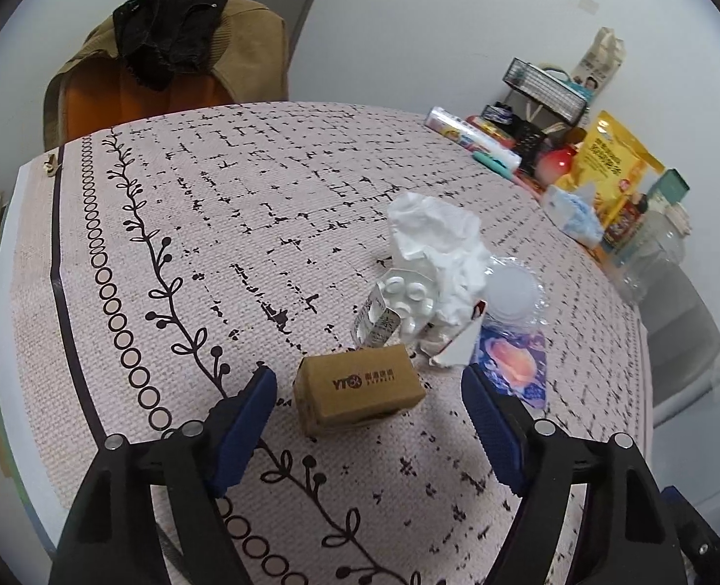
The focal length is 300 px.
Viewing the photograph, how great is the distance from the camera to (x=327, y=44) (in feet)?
3.764

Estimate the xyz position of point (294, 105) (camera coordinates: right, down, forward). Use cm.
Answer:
(-9.6, -27.0, 36.5)

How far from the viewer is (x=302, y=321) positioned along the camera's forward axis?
15.6 centimetres

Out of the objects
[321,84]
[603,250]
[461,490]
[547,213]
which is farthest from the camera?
[321,84]

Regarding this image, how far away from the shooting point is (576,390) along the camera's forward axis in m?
0.201

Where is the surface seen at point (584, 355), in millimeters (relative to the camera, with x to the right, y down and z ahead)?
(229, 65, 238)

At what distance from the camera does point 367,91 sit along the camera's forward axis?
1.141 m

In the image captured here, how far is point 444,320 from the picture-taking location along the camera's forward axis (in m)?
0.141

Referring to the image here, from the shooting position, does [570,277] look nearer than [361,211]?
No

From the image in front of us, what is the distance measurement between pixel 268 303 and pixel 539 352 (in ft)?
0.587

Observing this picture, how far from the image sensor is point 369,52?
1.039 m

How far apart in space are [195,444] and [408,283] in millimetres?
114

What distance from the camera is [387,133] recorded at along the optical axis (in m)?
0.397

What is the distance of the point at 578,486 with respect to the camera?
13.9cm

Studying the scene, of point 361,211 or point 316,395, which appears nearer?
point 316,395

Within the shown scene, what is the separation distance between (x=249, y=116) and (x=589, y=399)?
0.466 meters

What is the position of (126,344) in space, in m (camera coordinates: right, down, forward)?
(-0.111, 0.025, 0.109)

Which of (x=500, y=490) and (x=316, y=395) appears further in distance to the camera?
(x=500, y=490)

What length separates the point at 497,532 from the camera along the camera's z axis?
10.9 centimetres

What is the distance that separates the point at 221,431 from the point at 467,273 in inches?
5.32

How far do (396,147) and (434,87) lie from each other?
0.866 m

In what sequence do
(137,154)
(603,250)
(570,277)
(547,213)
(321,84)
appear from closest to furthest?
(137,154), (570,277), (547,213), (603,250), (321,84)

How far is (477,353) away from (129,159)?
0.313 m
